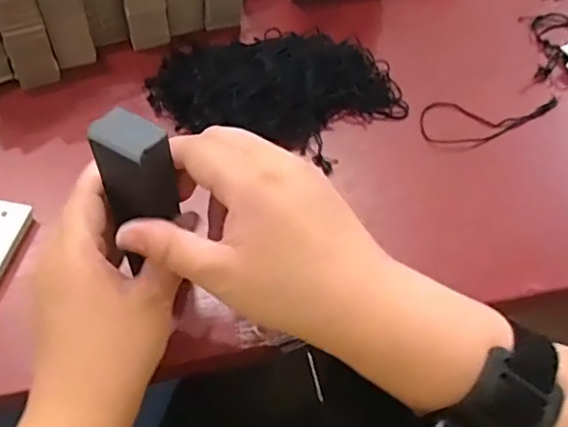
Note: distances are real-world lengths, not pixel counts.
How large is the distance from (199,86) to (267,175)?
203 mm

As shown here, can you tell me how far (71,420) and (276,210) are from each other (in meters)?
0.133

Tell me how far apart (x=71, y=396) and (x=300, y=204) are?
0.136 meters

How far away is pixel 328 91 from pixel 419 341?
23.9 cm

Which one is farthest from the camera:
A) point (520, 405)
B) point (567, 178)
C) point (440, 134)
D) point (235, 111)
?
point (567, 178)

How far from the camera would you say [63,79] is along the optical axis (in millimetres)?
489

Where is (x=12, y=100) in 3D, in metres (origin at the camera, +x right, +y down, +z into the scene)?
(-0.222, -0.093, 0.470)

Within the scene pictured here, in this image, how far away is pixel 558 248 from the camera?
59.7 cm

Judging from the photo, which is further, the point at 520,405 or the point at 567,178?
the point at 567,178

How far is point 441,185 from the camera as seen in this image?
64.2 centimetres

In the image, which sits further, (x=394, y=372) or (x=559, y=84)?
(x=559, y=84)

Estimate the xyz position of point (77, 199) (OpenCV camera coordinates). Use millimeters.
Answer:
(-101, -7, 283)

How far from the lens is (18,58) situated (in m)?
0.456

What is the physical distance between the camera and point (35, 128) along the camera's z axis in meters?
0.450

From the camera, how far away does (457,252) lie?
671 mm

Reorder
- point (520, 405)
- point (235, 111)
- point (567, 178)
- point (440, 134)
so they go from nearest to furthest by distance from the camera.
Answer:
1. point (520, 405)
2. point (235, 111)
3. point (440, 134)
4. point (567, 178)

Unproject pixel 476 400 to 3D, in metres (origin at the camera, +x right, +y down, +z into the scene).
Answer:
(0.080, 0.078, 0.253)

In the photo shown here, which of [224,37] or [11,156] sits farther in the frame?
[224,37]

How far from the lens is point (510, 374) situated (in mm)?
252

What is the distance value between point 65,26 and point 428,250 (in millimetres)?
448

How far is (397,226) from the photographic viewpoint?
2.271 ft

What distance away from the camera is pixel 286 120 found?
434 mm

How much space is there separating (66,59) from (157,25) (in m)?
0.083
